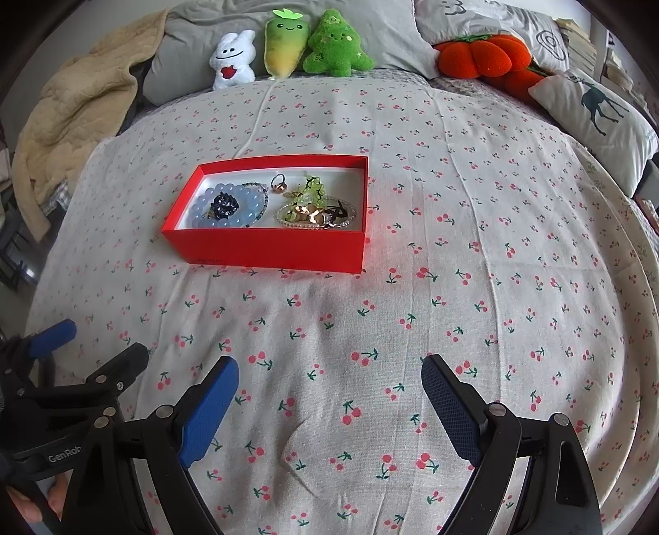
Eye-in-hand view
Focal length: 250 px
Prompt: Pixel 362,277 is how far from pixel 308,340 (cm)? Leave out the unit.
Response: 7.0

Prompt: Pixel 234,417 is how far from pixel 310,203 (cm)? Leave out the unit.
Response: 18.1

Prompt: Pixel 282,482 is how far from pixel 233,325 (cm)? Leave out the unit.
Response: 12.8

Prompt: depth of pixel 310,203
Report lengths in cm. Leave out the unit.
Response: 20.7

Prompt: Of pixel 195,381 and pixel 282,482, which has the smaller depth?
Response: pixel 282,482

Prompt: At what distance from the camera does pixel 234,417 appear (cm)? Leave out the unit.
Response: 16.0

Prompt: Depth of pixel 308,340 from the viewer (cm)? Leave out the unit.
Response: 18.7

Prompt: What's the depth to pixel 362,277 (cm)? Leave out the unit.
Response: 21.2

